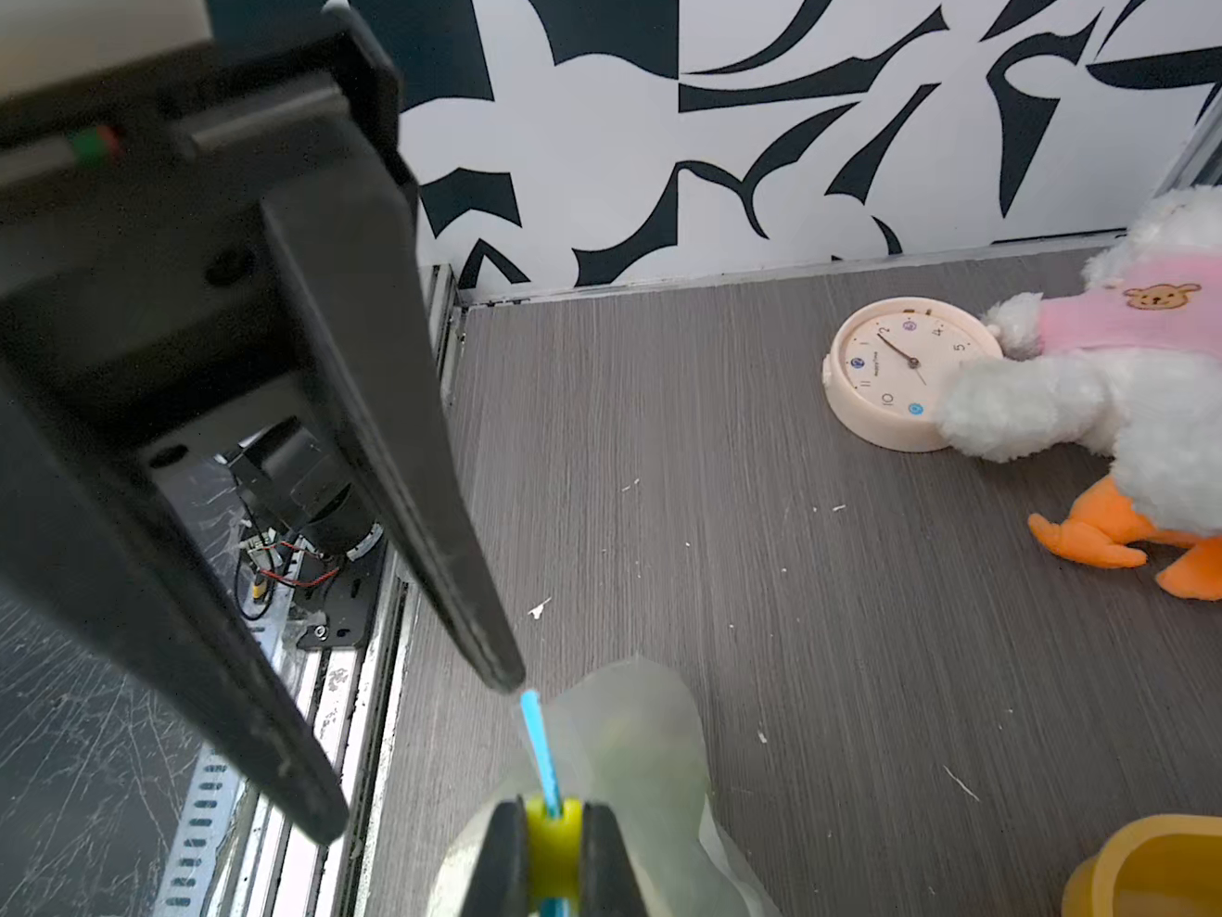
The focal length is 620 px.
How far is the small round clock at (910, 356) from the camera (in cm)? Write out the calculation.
Physical size ≈ 13.1 cm
Opposite edges: (861, 437), (944, 303)
Size in pixels = √((944 - 861)² + (437 - 303)²) = 158 px
Depth = focal length × physical size / size in pixels = 620 × 13.1 / 158 = 51.4 cm
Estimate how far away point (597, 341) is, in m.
0.612
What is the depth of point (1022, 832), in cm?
36.1
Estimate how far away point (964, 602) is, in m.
0.430
